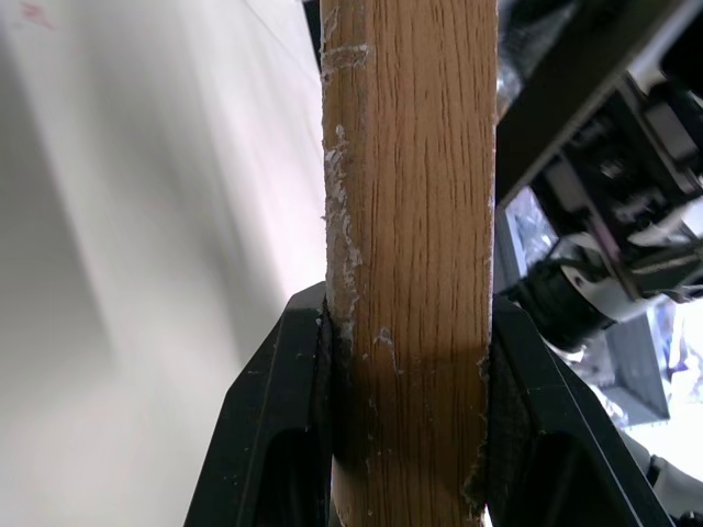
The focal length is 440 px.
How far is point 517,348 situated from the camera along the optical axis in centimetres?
6.9

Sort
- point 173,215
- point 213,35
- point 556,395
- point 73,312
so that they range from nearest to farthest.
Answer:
point 556,395 → point 73,312 → point 173,215 → point 213,35

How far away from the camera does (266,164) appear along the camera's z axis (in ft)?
1.17

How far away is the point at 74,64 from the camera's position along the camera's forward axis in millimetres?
177

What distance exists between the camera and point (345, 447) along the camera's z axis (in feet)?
0.24

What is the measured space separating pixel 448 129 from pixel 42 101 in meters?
0.16

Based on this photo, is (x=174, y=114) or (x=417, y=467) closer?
(x=417, y=467)

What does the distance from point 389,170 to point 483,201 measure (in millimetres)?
16

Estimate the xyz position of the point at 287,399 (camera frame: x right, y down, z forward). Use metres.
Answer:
(-0.009, 0.019, 0.060)

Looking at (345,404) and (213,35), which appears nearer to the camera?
(345,404)

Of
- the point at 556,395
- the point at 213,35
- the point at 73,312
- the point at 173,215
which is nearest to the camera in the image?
the point at 556,395

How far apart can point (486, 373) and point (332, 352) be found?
0.086 feet

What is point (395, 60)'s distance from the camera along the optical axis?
6.9 cm

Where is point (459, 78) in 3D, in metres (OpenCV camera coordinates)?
(0.017, -0.030, 0.069)

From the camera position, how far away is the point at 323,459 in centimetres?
6.5

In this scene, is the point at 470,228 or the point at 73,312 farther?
the point at 73,312

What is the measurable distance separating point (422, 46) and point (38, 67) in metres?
0.16

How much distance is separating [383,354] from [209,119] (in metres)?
0.26

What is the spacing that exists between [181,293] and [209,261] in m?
0.04

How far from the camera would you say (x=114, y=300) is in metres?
0.17

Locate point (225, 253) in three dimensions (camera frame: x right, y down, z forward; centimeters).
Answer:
(-7.6, -0.7, 26.0)

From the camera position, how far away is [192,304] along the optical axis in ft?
0.70

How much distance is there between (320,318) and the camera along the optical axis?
7.6 centimetres
